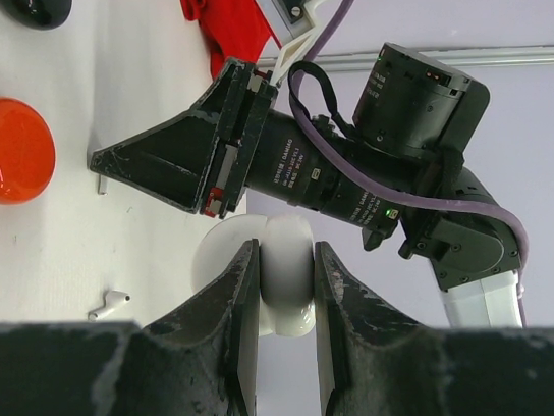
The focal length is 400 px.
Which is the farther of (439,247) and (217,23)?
(217,23)

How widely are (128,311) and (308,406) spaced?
0.659m

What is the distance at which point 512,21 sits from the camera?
2.449 feet

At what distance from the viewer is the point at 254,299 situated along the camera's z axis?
118 mm

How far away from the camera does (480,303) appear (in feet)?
0.959

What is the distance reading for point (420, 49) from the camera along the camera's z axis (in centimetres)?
85.1

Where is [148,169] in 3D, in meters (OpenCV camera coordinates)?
(-0.084, -0.025, 0.262)

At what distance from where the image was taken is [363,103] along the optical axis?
242mm

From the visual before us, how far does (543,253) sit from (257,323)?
89.1cm

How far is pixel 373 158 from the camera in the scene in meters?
0.252

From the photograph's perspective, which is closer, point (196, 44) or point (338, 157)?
point (338, 157)

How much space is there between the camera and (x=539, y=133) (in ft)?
2.700

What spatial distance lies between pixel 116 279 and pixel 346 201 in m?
0.182

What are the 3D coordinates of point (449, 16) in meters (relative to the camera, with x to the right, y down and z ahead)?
(0.333, -0.368, 0.737)

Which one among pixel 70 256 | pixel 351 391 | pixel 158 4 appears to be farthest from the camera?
pixel 158 4

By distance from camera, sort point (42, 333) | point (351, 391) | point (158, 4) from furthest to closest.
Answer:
point (158, 4), point (351, 391), point (42, 333)

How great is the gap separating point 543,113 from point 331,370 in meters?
0.952

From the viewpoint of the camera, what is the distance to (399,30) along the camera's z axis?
785mm

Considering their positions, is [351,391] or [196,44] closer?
[351,391]

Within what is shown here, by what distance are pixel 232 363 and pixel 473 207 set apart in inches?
8.21

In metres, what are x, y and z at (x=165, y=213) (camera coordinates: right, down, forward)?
(-0.111, 0.005, 0.402)

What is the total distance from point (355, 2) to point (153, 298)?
0.618 m

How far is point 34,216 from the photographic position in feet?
0.717
